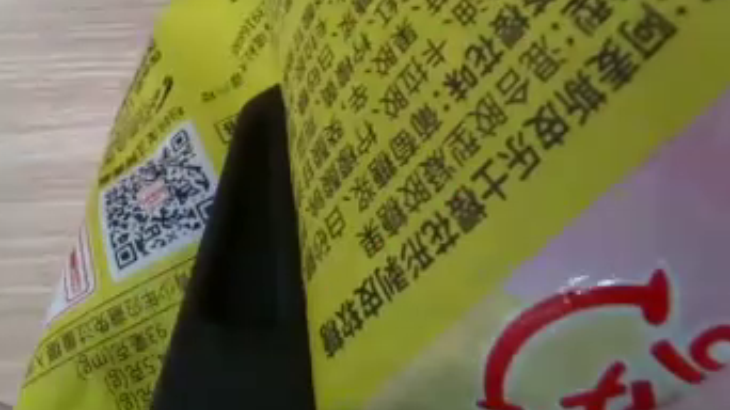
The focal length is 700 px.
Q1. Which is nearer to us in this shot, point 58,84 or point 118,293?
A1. point 118,293

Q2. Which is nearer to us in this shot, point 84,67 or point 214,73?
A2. point 214,73

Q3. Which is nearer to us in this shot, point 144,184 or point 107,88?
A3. point 144,184

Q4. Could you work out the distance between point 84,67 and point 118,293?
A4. approximately 15.7 cm

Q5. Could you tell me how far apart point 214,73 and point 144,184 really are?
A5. approximately 2.4 cm

